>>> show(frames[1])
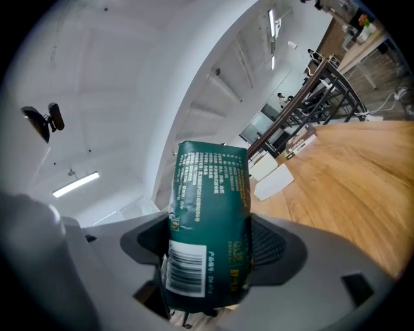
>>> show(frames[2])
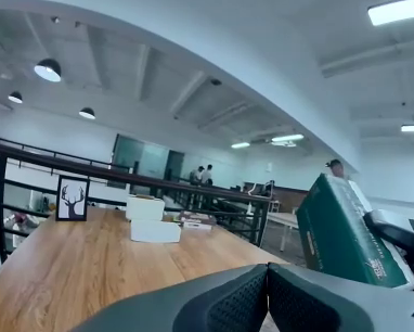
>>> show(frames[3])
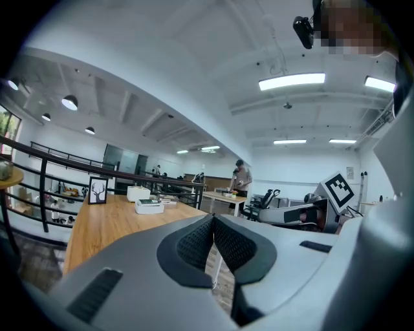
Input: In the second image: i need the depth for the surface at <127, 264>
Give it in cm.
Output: 50.3
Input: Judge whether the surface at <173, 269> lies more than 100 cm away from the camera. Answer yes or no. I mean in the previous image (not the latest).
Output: no
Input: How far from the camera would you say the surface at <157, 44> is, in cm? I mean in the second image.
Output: 144.0
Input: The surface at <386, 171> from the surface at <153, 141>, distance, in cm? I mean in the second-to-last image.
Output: 788.1
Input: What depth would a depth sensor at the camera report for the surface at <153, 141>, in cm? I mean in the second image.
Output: 666.9
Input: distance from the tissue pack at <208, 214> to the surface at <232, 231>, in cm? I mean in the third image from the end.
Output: 2.4
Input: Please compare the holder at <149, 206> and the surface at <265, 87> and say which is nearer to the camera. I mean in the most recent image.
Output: holder at <149, 206>
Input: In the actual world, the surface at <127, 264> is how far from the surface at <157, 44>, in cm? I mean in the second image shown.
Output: 173.2
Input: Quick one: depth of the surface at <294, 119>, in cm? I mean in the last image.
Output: 269.3
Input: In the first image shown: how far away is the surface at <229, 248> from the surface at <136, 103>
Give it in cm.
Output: 290.4
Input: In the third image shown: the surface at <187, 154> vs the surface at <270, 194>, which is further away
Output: surface at <187, 154>
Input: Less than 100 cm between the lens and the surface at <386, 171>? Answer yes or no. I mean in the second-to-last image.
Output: no
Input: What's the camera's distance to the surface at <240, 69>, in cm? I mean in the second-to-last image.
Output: 169.4
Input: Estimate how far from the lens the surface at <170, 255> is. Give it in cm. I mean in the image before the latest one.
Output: 62.1
